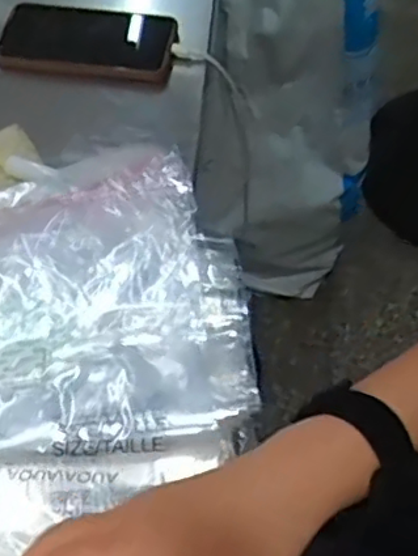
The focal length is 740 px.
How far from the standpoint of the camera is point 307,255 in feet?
4.154

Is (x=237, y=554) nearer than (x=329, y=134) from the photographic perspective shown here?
Yes

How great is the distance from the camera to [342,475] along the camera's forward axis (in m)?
0.342

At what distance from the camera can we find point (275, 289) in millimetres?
1286

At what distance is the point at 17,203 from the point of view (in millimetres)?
539

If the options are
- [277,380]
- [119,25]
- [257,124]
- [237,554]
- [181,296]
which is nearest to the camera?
[237,554]

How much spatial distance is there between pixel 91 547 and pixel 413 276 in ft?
3.459

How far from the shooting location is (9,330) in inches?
18.47

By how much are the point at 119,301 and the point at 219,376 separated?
7.9cm

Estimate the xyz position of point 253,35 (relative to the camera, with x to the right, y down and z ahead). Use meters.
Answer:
(0.057, -0.309, 0.931)

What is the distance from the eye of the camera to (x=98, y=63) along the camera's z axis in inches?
25.36

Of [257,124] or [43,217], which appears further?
[257,124]

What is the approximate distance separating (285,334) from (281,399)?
0.131 metres

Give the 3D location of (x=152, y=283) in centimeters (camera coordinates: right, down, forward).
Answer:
(-3.7, 0.3, 48.2)

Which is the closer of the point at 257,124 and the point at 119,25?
the point at 119,25

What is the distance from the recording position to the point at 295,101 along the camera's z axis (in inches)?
40.34

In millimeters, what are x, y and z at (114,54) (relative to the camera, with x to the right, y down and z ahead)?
(-83, -197, 639)

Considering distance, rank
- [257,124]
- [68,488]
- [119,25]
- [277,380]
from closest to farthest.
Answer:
[68,488]
[119,25]
[257,124]
[277,380]

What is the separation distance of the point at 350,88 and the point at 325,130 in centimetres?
9.0

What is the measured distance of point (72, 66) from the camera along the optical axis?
0.646 meters

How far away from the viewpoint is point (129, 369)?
0.453 m

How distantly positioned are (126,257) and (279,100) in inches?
23.68

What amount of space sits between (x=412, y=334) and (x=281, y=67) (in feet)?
1.755
